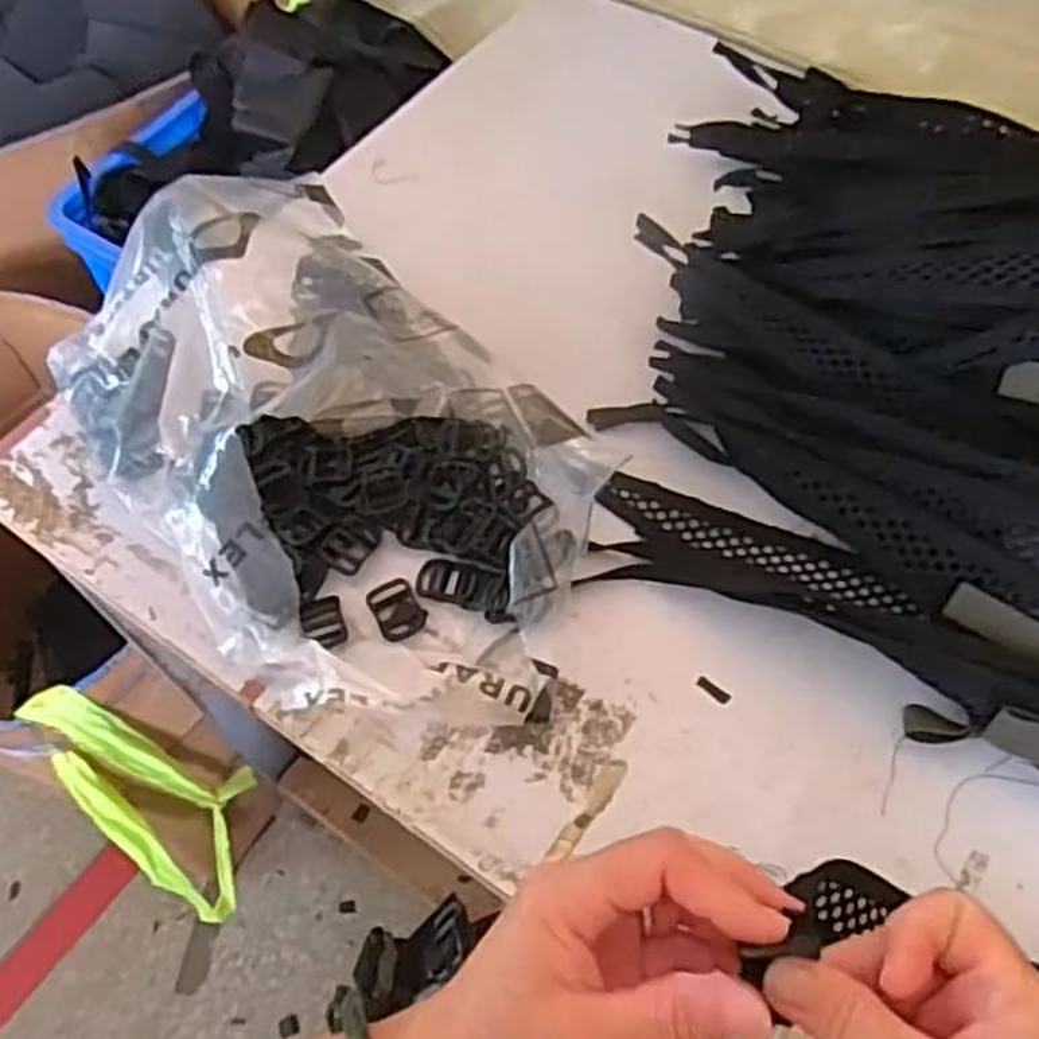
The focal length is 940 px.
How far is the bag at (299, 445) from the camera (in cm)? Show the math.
Edges: (107, 291), (536, 692)
Real size ≈ 34.4 cm
Apparent size = sqrt((536 - 107)^2 + (692 - 291)^2) = 587 px
Distance = focal length * real size / apparent size = 940 * 34.4 / 587 = 55.1 cm
